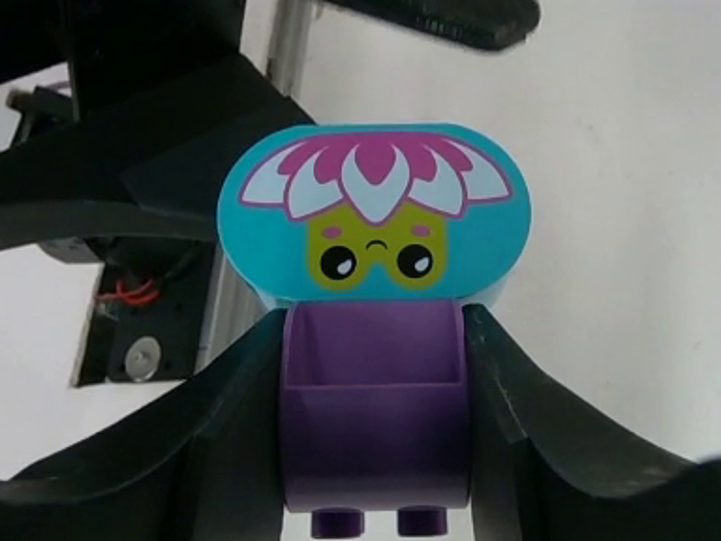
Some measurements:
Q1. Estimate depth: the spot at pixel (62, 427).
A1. 533 mm

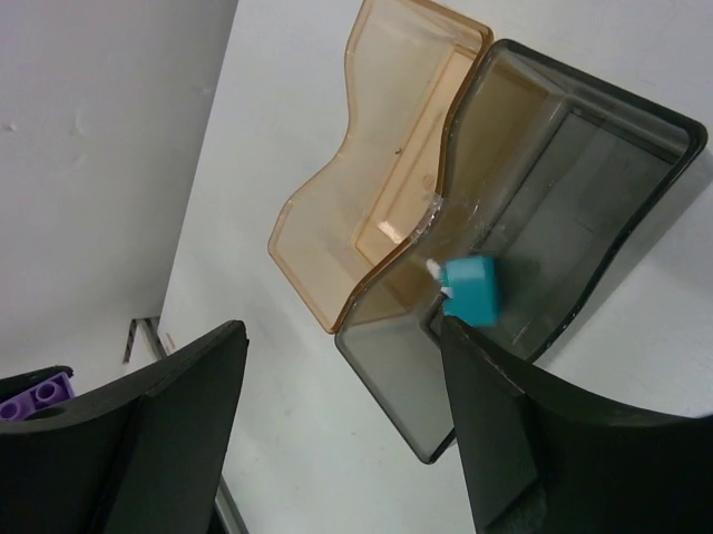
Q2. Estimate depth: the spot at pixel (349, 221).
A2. 296 mm

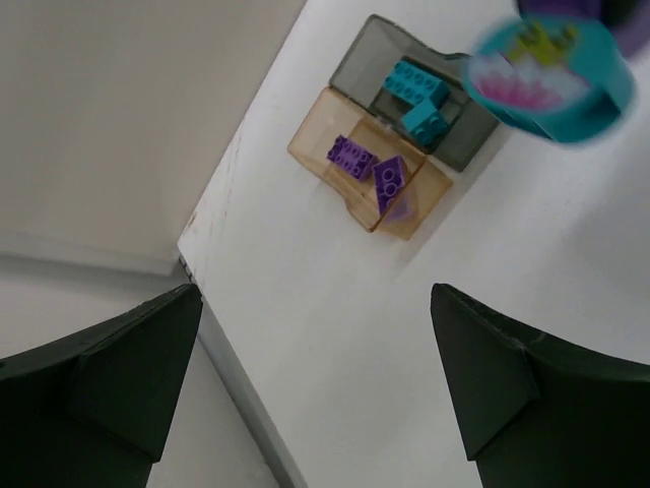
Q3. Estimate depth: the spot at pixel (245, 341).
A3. 522 mm

